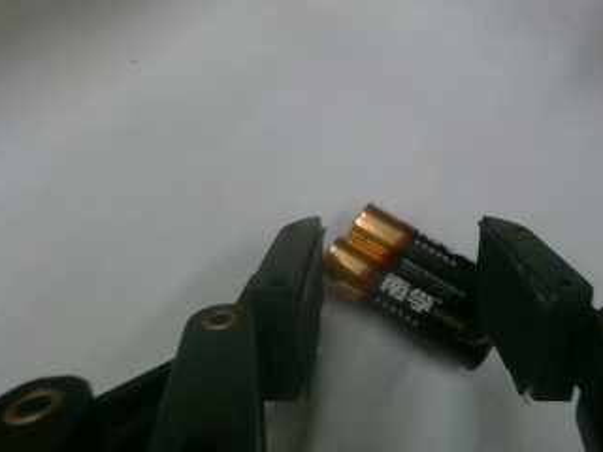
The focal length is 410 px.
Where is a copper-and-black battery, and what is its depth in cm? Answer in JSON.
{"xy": [396, 274], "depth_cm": 11.0}
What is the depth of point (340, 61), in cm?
16.4
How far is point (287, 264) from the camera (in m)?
0.076
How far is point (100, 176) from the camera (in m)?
0.122
